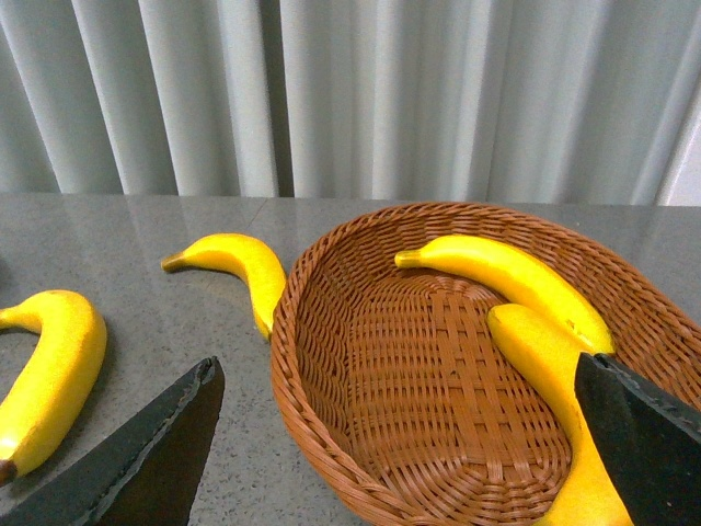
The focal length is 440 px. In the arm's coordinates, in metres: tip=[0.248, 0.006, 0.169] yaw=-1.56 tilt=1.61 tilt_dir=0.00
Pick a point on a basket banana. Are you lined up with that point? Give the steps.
Basket banana: pixel (541, 361)
Spot straight below the gripper: below the image
Gap right in the image ≈ 0.108 m
Gap up in the image ≈ 0.135 m
Image right, in the arm's axes = (cos(yaw), sin(yaw)) = (cos(-1.56), sin(-1.56)) = (0.011, -1.000)
Image up, in the arm's axes = (-sin(yaw), cos(yaw)) = (1.000, 0.011)
Move = gap right · image right + gap up · image up = 0.108 · (0.011, -1.000) + 0.135 · (1.000, 0.011) = (0.136, -0.107) m
Target = tip + move = (0.248, 0.006) + (0.136, -0.107) = (0.384, -0.101) m
Distance to move = √(0.136² + (-0.107)²) = 0.173 m
Lined up (within 0.02 m)? 0.173 ≥ 0.02, so no
